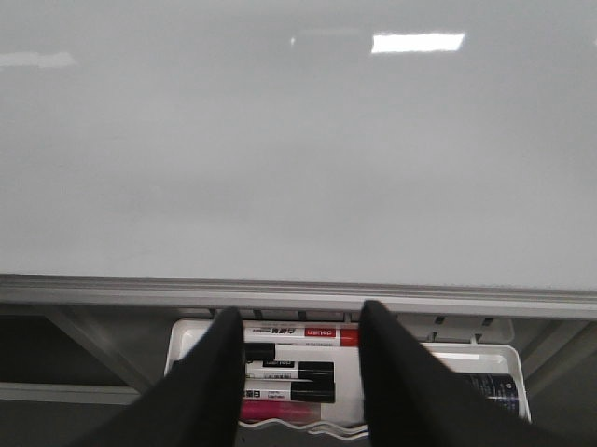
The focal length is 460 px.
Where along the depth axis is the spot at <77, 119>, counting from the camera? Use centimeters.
25.1
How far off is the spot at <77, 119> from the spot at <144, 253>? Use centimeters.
8.5
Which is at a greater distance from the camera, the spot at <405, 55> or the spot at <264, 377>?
spot at <264, 377>
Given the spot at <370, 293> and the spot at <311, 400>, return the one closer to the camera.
spot at <370, 293>
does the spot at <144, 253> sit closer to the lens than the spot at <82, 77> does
No
